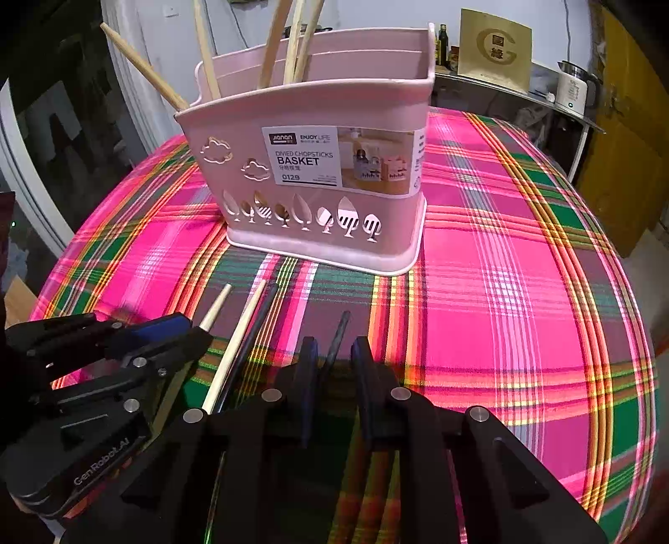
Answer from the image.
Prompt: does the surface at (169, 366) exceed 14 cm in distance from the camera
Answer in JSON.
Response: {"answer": false}

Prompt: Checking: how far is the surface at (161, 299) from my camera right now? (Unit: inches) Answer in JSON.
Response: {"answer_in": 6.3}

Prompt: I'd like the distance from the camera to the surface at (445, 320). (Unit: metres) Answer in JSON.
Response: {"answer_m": 0.128}

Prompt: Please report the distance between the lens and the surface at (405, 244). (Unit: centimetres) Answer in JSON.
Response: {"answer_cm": 14.2}

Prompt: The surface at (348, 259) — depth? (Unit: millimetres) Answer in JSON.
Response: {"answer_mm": 155}

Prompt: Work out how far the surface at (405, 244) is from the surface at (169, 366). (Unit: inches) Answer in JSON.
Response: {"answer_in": 5.6}

